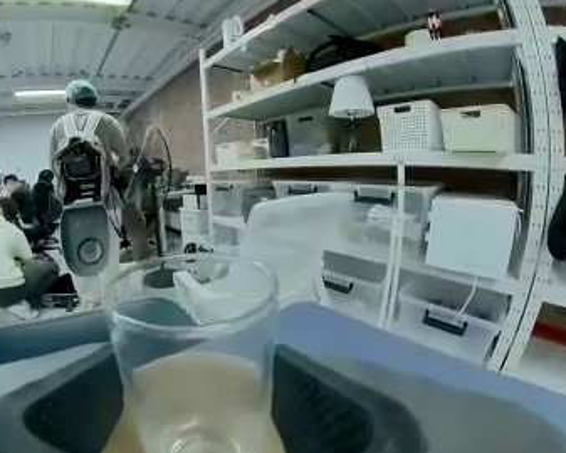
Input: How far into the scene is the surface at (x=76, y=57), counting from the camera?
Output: 2.269 m
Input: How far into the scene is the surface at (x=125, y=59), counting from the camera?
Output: 2.765 m
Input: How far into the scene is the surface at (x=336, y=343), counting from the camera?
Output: 0.277 m
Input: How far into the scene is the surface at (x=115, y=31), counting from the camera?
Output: 2.051 m
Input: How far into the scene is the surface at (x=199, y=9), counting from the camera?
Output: 2.127 m
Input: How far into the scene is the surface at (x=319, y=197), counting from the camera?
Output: 0.751 m
